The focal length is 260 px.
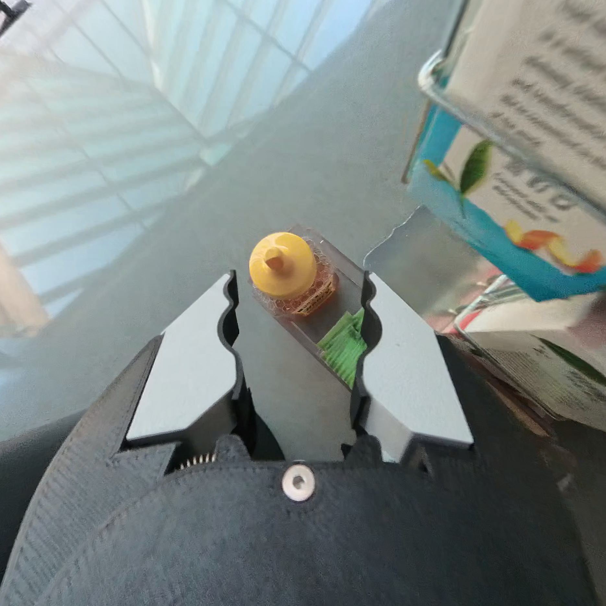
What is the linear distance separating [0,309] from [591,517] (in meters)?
0.63

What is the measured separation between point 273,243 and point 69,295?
0.990 feet

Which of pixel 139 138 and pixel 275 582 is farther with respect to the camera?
pixel 139 138

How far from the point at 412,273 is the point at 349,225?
0.259 feet

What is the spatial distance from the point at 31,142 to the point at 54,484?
492 mm

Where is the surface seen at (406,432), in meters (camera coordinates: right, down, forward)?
(0.024, 0.030, 0.062)

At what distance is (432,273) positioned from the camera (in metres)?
0.24

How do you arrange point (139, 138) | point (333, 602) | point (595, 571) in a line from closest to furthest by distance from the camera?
point (333, 602) < point (595, 571) < point (139, 138)

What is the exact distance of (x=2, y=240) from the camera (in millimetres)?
332

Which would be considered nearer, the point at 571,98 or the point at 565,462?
the point at 571,98

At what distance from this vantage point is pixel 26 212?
0.33 m

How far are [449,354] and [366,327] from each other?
3.0 centimetres

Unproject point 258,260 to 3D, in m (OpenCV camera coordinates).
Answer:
(-0.026, -0.026, 0.156)

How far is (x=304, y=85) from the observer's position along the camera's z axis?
297 mm

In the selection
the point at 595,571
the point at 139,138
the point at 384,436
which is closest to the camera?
the point at 384,436

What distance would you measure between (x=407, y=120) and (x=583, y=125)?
0.910 feet

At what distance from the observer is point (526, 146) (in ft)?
0.20

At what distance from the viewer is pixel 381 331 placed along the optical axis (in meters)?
0.09

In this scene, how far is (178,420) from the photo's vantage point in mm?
64

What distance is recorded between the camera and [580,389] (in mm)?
119

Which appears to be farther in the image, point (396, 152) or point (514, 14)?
point (396, 152)

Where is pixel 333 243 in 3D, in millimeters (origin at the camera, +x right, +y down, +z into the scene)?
(32, -62, 267)

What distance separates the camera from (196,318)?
98mm
